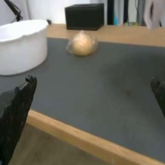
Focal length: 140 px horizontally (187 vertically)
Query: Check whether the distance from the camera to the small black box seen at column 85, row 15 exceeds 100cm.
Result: No
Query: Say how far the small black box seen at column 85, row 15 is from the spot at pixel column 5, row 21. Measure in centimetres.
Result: roughly 81.2cm
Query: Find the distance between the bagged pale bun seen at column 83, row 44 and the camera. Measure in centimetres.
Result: Around 48.6cm.
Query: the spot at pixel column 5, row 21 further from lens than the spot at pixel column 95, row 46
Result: Yes
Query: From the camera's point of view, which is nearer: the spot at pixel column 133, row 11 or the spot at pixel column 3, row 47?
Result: Going with the spot at pixel column 3, row 47.
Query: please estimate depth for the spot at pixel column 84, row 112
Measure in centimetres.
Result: The camera is 30.4cm from the spot at pixel column 84, row 112.
